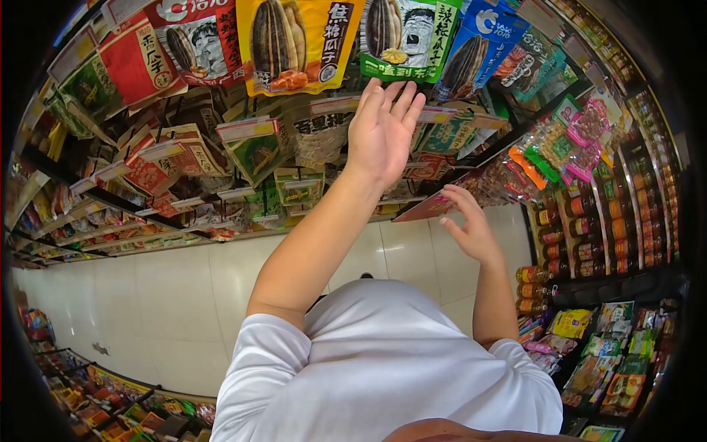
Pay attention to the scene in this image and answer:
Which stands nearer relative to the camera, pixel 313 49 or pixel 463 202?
pixel 313 49

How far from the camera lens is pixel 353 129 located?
24.9 cm

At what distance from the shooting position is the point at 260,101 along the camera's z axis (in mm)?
360

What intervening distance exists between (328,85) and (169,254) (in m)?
2.182

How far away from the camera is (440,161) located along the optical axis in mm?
779

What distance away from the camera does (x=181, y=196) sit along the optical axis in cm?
64.2

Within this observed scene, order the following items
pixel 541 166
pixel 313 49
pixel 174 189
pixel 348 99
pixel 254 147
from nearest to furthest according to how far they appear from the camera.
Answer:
pixel 313 49 < pixel 348 99 < pixel 254 147 < pixel 541 166 < pixel 174 189

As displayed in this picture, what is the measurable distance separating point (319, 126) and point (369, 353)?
410mm

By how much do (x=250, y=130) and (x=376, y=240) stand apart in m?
1.373

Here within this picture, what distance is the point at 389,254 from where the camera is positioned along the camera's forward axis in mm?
1553

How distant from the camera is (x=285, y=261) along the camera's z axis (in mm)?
282

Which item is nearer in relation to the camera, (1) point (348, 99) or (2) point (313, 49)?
(2) point (313, 49)

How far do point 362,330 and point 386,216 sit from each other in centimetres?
122.7

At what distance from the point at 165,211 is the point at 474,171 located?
44.77 inches

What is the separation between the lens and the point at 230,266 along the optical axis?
126.6 centimetres

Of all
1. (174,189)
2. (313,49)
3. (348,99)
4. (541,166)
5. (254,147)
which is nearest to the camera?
(313,49)

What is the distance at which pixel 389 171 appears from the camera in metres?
0.271

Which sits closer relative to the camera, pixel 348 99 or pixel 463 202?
pixel 348 99

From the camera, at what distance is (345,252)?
0.308m

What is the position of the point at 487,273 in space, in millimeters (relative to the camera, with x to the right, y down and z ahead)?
(251, 94, 360)

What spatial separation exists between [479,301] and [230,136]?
21.15 inches

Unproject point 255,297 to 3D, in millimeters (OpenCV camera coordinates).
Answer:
(-135, 105, 285)

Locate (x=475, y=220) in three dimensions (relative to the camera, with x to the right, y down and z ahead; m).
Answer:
(0.227, -0.005, 0.373)
